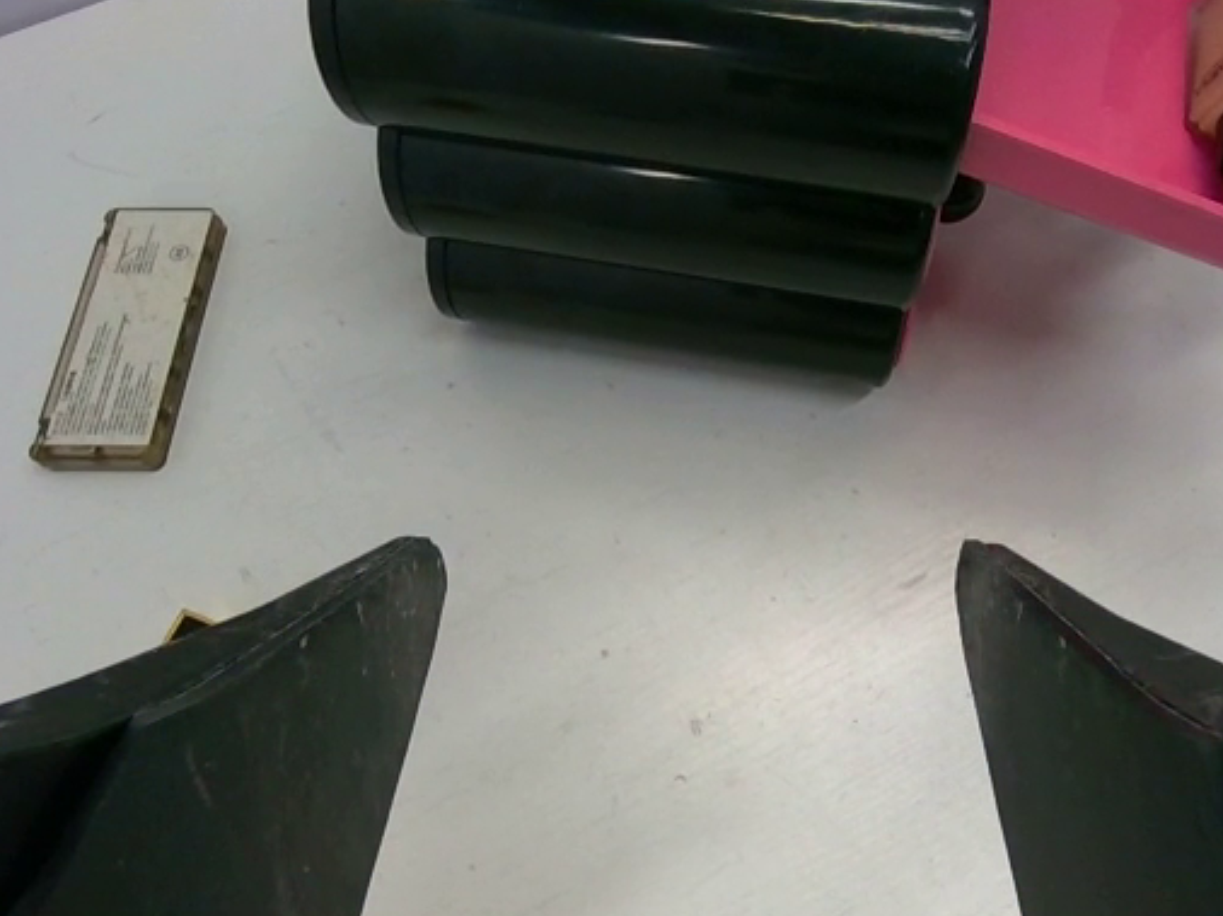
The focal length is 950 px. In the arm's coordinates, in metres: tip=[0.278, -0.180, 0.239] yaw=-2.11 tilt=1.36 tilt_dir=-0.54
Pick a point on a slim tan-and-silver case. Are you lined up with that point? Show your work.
Slim tan-and-silver case: at (131, 332)
Spot straight below the gripper: (705, 777)
Error right in the image ≈ -0.254 m
Error up in the image ≈ 0.180 m
Image right, in the arm's axes = (cos(yaw), sin(yaw)) = (cos(-2.11), sin(-2.11)) = (-0.513, -0.858)
Image up, in the arm's axes = (-sin(yaw), cos(yaw)) = (0.858, -0.513)
Move = error right × image right + error up × image up = -0.254 × (-0.513, -0.858) + 0.180 × (0.858, -0.513) = (0.285, 0.126) m
New position = tip + move = (0.278, -0.180) + (0.285, 0.126) = (0.563, -0.054) m
Distance to move = √(0.285² + 0.126²) = 0.312 m
Lined up (within 0.02 m)? 0.312 ≥ 0.02, so no
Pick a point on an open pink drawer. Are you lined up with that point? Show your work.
Open pink drawer: at (1113, 13)
Spot straight below the gripper: (705, 777)
Error right in the image ≈ 0.146 m
Error up in the image ≈ 0.251 m
Image right, in the arm's axes = (cos(yaw), sin(yaw)) = (cos(-2.11), sin(-2.11)) = (-0.513, -0.858)
Image up, in the arm's axes = (-sin(yaw), cos(yaw)) = (0.858, -0.513)
Move = error right × image right + error up × image up = 0.146 × (-0.513, -0.858) + 0.251 × (0.858, -0.513) = (0.140, -0.254) m
New position = tip + move = (0.278, -0.180) + (0.140, -0.254) = (0.418, -0.434) m
Distance to move = √(0.140² + (-0.254)²) = 0.290 m
Lined up (within 0.02 m)? 0.290 ≥ 0.02, so no
